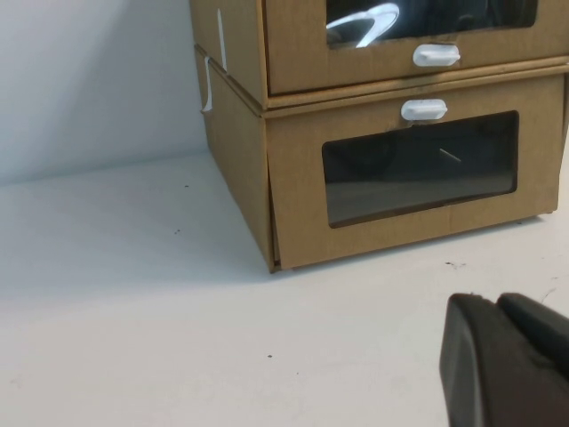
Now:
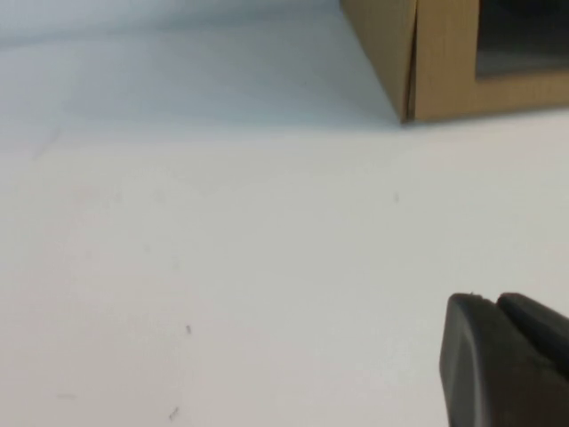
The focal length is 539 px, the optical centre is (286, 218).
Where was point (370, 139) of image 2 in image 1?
[241, 290]
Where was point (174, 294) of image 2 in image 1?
out of view
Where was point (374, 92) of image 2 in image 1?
[244, 241]
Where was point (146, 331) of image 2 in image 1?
out of view
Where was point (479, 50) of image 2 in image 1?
[329, 199]
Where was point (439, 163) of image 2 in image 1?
[307, 310]
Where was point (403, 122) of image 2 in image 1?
[271, 271]
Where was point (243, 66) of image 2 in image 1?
[113, 221]
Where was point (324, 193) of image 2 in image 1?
[197, 356]
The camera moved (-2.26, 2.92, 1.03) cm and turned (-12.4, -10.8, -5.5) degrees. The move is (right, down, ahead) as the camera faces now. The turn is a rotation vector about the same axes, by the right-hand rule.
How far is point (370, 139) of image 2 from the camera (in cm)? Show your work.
Match in image 1: (241, 290)
Lens distortion: small
Corrected for the turn = (241, 290) rotated by (12.4, 10.8, 5.5) degrees = (342, 173)
Disparity in y = 173 − 139 = 34 px
Pixels from centre = 173 − 218 = -45 px
Depth = (focal length × move down − pixels from centre × move ahead) ÷ disparity = (539 × 2.92 − (-45) × 1.03) ÷ 34 = (1573.88 − (-46.35)) ÷ 34 = 1620.23 ÷ 34 = 47.7 cm
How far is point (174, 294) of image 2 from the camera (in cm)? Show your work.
Match in image 1: out of view, so can't triangulate
Depth by eye ≈ 35.1 cm
